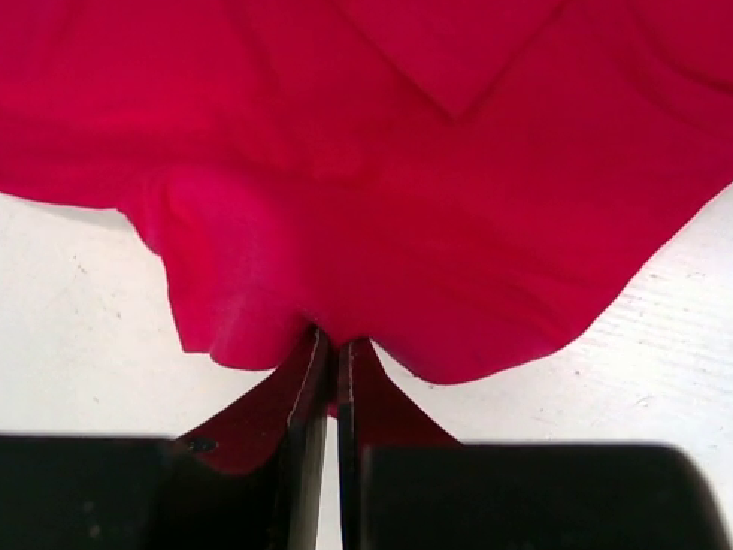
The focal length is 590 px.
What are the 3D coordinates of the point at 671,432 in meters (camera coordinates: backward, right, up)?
(-0.283, 0.148, -0.076)

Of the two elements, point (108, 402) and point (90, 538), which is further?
point (108, 402)

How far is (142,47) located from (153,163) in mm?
55

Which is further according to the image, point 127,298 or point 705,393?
point 127,298

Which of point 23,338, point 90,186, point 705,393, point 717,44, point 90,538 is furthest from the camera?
point 23,338

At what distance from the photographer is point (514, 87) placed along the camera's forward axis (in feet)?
0.811

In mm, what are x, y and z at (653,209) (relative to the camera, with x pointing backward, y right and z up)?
(-250, 123, 28)

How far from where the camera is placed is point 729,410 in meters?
0.273

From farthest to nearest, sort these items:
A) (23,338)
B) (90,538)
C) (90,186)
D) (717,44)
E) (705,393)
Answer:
1. (23,338)
2. (90,186)
3. (705,393)
4. (717,44)
5. (90,538)

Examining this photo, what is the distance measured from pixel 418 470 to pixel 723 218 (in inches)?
10.33

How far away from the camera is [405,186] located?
0.273 meters

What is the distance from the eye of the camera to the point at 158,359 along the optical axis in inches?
13.52

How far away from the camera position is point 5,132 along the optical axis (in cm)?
30.5

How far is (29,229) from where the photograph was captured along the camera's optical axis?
0.335 metres

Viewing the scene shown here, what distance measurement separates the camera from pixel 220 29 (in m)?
0.267

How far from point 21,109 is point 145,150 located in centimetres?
7.3

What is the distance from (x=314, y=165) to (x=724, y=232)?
7.22 inches

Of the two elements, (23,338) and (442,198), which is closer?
(442,198)

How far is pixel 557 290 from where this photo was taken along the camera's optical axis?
0.268 metres

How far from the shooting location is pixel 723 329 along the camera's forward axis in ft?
0.858

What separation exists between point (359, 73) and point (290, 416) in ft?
0.675

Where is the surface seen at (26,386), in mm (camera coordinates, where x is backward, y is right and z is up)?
(-377, -222, -73)

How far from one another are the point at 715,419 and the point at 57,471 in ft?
1.014
